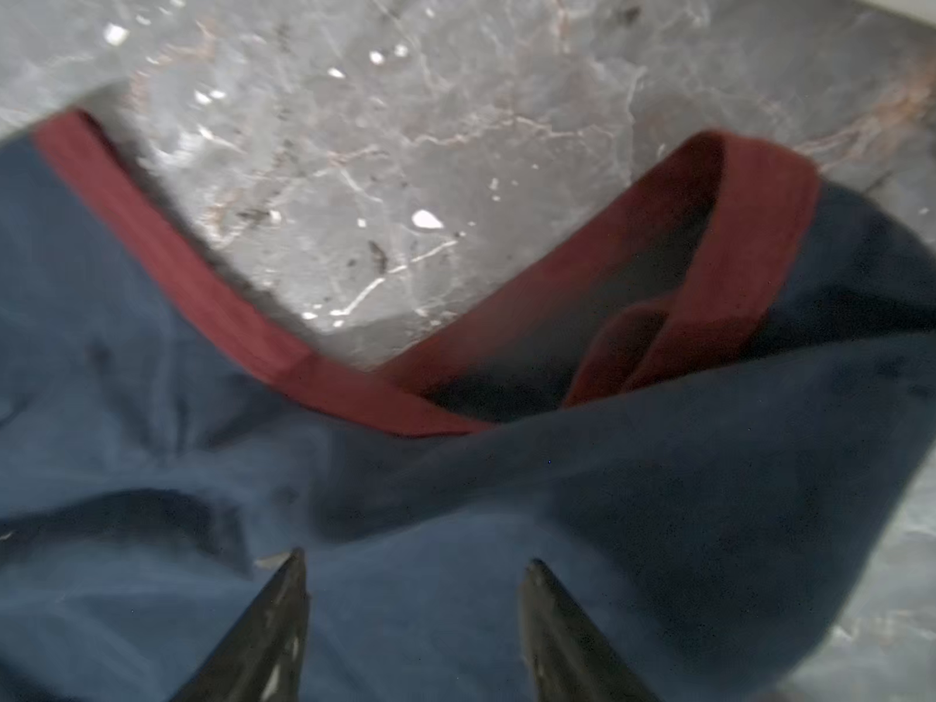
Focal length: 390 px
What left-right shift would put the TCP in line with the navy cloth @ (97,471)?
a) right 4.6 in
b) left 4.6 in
b
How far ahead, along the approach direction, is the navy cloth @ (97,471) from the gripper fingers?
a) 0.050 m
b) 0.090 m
a
